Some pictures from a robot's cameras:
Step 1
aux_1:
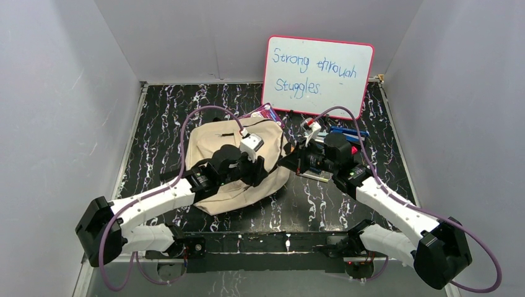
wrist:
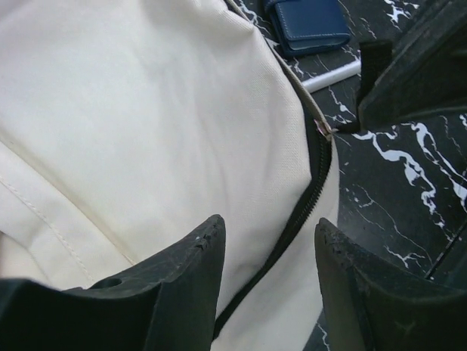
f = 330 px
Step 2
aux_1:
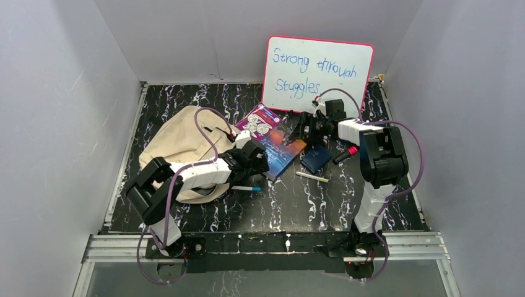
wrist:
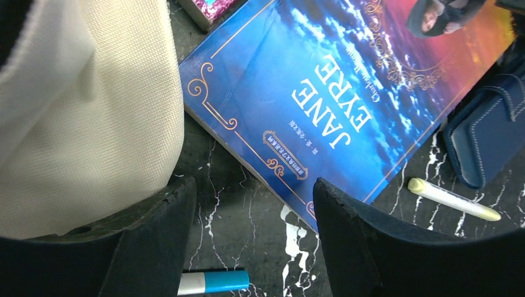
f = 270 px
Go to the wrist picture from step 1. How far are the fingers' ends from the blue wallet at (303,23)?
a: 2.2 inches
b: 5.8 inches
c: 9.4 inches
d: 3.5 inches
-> c
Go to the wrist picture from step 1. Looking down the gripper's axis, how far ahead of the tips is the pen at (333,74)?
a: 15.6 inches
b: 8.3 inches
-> b
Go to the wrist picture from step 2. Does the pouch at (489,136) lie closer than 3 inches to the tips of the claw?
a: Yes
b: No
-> b
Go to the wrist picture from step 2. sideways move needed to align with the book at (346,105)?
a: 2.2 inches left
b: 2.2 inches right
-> b
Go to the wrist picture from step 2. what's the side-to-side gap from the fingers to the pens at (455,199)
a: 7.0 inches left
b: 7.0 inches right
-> b
